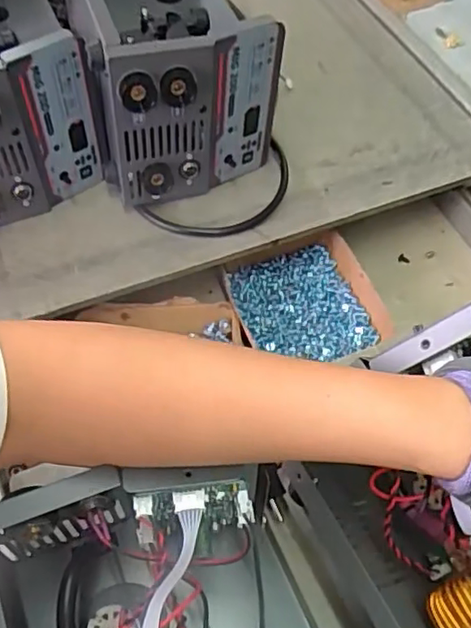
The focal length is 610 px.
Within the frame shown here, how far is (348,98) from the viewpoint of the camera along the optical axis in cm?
77.7

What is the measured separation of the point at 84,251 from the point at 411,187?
13.98 inches

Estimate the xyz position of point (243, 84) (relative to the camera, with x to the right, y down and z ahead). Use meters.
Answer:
(0.007, -0.212, 0.618)

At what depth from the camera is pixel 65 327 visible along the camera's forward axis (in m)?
0.318

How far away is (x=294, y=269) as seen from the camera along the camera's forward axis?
0.708 metres

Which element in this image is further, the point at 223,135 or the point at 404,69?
the point at 404,69

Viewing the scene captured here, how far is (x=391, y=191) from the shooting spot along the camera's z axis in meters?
0.689

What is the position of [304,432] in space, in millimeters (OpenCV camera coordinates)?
(33, 58, 283)

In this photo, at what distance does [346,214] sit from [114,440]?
445mm

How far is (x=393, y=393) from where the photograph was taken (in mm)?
284

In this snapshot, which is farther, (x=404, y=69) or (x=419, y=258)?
(x=404, y=69)

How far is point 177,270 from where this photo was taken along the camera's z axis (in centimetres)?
62.3

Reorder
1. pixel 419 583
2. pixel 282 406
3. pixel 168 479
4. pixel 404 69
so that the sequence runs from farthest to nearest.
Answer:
pixel 404 69
pixel 419 583
pixel 168 479
pixel 282 406

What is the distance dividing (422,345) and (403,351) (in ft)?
0.036

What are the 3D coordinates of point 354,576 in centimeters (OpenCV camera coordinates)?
(7.0, 15.5, 33.7)

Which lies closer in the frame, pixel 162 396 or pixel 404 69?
pixel 162 396

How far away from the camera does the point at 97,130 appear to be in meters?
0.651

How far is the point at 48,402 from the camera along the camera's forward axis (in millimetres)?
295

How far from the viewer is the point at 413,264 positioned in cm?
72.8

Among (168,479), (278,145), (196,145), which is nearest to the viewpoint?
(168,479)

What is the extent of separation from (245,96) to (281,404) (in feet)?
1.406

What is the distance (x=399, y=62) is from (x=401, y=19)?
0.361 feet

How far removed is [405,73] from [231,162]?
28.0 cm
